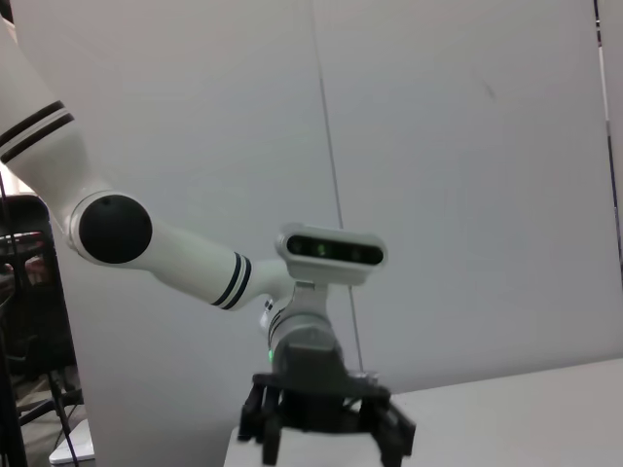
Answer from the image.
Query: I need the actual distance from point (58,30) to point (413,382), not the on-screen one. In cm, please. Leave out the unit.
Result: 75.3
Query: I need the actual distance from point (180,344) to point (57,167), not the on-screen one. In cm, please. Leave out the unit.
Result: 48.5
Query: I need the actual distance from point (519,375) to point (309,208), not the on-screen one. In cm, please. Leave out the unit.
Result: 42.8
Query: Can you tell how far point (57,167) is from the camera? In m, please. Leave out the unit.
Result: 0.480
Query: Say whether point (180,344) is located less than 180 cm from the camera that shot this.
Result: Yes.
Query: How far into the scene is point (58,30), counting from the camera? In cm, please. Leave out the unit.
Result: 85.3
